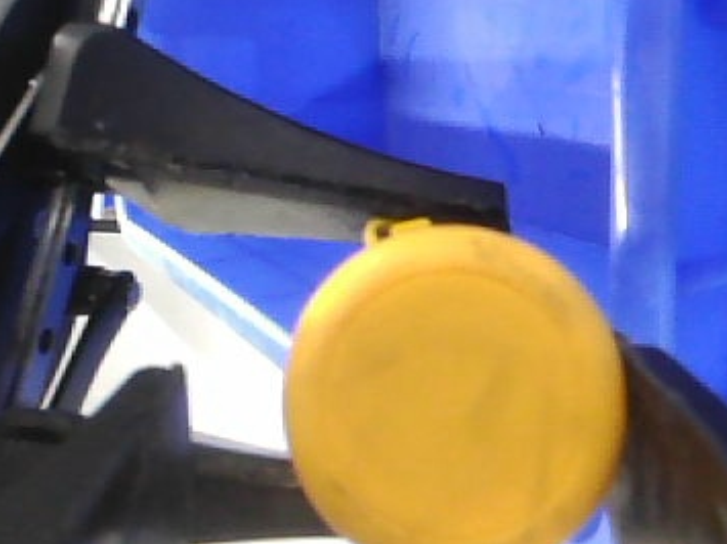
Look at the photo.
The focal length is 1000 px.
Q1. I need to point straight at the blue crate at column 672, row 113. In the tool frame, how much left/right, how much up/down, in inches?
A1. right by 1.7 inches, up by 0.9 inches

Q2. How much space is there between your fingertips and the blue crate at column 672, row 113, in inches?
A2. 2.7 inches

